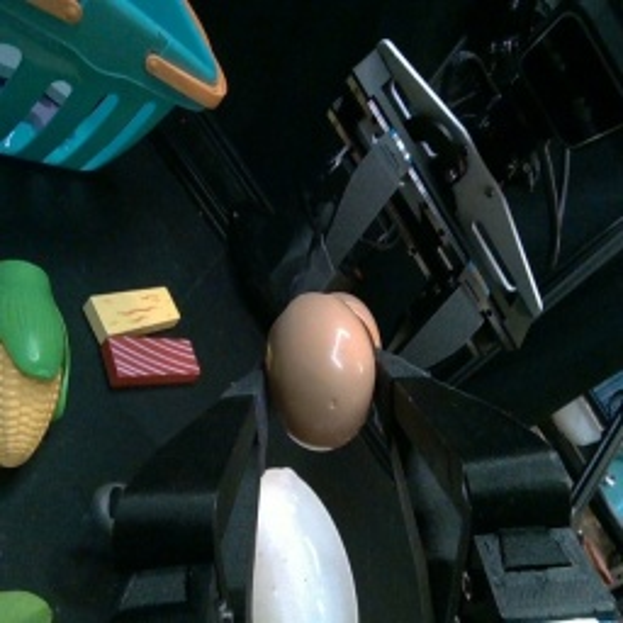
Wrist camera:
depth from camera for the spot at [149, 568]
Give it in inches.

2.7in

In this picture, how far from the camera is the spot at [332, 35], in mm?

550mm

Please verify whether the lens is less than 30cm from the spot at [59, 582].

Yes

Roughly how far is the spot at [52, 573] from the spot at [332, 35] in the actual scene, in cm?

56.2cm

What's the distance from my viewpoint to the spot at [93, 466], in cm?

23.0cm

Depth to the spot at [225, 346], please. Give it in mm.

389mm

